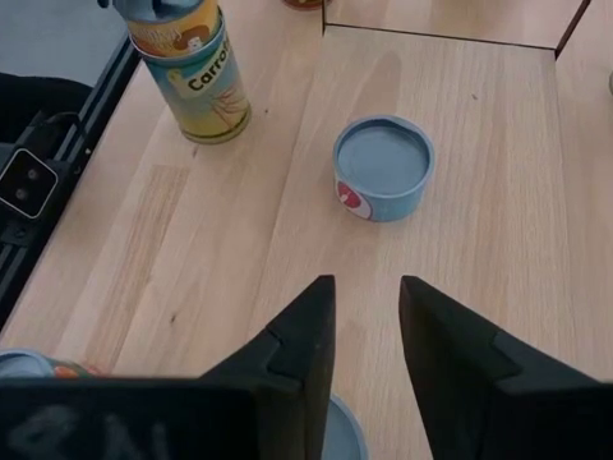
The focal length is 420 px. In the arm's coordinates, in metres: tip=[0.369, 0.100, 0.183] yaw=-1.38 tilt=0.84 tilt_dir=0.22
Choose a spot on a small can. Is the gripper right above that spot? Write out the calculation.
Small can: at (166, 36)
Spot straight below the gripper: (358, 380)
Gap right in the image ≈ -0.122 m
Gap up in the image ≈ 0.204 m
Image right, in the arm's axes = (cos(yaw), sin(yaw)) = (cos(-1.38), sin(-1.38)) = (0.190, -0.982)
Image up, in the arm's axes = (-sin(yaw), cos(yaw)) = (0.982, 0.190)
Move = gap right * image right + gap up * image up = -0.122 * (0.190, -0.982) + 0.204 * (0.982, 0.190) = (0.177, 0.159) m
Target = tip + move = (0.369, 0.100) + (0.177, 0.159) = (0.546, 0.259) m
Distance to move = sqrt(0.177^2 + 0.159^2) = 0.238 m
Lined up (within 0.02 m)? 0.238 >= 0.02, so no
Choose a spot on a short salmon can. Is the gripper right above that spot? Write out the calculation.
Short salmon can: at (385, 151)
Spot straight below the gripper: (358, 380)
Gap right in the image ≈ 0.021 m
Gap up in the image ≈ 0.140 m
Image right, in the arm's axes = (cos(yaw), sin(yaw)) = (cos(-1.38), sin(-1.38)) = (0.190, -0.982)
Image up, in the arm's axes = (-sin(yaw), cos(yaw)) = (0.982, 0.190)
Move = gap right * image right + gap up * image up = 0.021 * (0.190, -0.982) + 0.140 * (0.982, 0.190) = (0.141, 0.006) m
Target = tip + move = (0.369, 0.100) + (0.141, 0.006) = (0.510, 0.106) m
Distance to move = sqrt(0.141^2 + 0.006^2) = 0.141 m
Lined up (within 0.02 m)? 0.141 >= 0.02, so no
